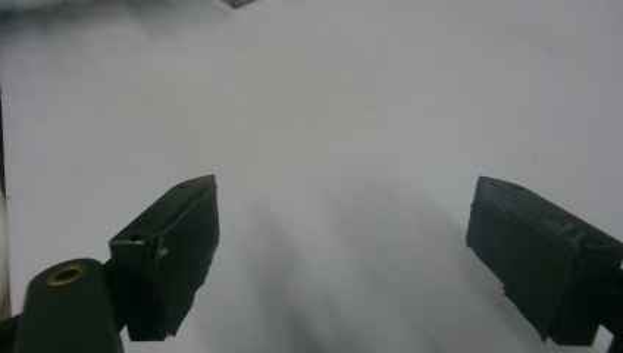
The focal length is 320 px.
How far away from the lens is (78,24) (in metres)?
0.319

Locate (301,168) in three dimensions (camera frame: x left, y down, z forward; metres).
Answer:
(0.005, -0.005, 0.178)

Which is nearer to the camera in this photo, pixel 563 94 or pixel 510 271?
pixel 510 271

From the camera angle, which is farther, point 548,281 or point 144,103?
point 144,103

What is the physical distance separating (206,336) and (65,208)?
11.4 cm

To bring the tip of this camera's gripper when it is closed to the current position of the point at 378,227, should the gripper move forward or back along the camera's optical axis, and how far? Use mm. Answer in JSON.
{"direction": "forward", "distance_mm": 39}

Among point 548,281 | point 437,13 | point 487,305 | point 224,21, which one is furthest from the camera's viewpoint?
point 224,21

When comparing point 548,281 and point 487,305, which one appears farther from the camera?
point 487,305

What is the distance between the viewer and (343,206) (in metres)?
0.160

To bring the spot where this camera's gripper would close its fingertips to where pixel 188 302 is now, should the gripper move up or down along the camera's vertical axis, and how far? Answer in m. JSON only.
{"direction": "down", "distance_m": 0.023}

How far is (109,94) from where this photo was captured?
23.8cm

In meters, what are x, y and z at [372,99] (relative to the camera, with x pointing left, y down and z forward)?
(-0.041, -0.052, 0.211)

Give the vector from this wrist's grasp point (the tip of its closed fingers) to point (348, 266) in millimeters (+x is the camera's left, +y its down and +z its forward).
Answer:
(-8, 31, 28)

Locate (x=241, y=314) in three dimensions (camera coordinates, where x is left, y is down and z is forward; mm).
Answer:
(28, 56, 131)

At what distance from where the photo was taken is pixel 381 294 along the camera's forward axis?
132 mm

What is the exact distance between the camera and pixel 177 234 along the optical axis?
7.3cm

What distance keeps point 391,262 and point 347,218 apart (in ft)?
0.096

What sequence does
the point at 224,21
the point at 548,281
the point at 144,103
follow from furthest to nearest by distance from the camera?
the point at 224,21
the point at 144,103
the point at 548,281

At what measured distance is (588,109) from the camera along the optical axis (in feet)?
0.623

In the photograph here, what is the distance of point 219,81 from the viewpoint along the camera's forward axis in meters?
0.237

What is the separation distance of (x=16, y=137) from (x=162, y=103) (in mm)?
98

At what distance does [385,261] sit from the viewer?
0.141m

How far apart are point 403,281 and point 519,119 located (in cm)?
12.8

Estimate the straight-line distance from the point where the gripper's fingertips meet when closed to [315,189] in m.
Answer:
0.056

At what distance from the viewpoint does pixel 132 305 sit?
0.222 feet

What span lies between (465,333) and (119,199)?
179 millimetres

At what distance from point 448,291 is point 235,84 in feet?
0.623
